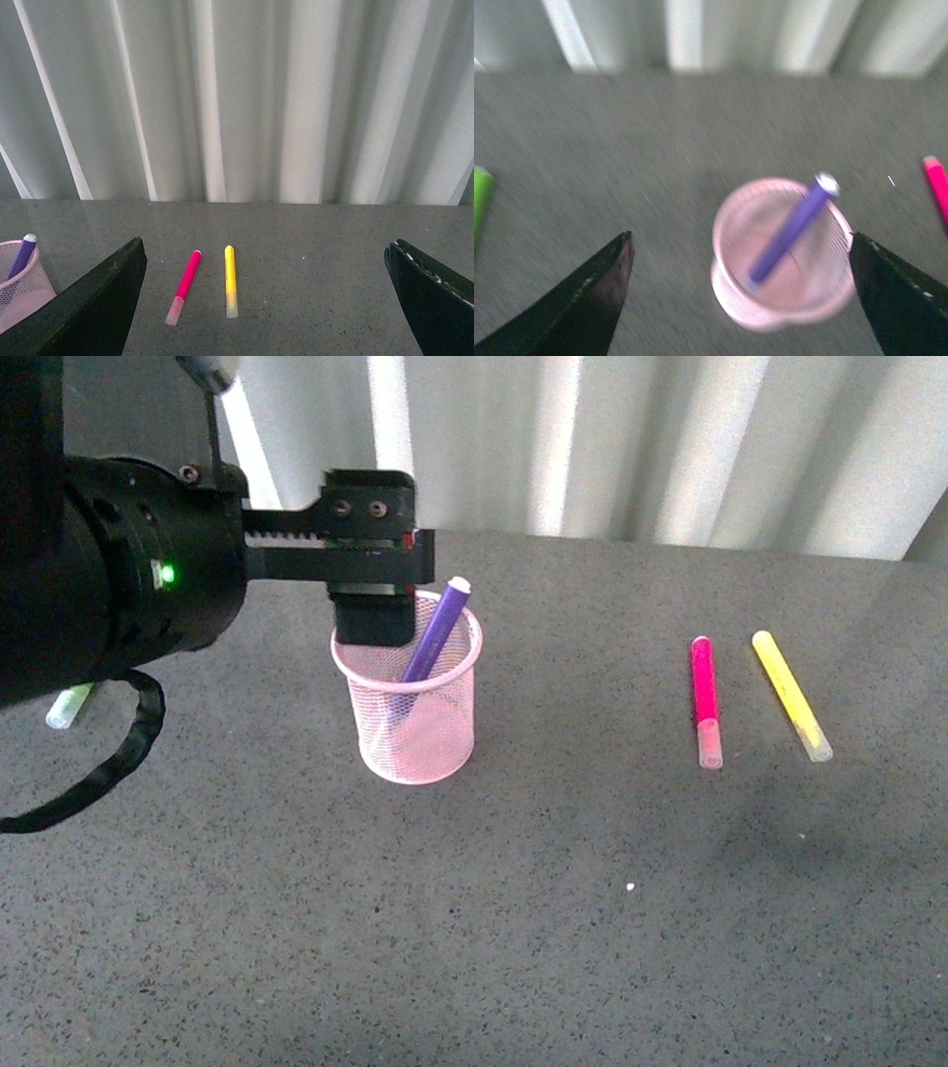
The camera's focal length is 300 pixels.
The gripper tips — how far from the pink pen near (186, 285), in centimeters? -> around 37.7 centimeters
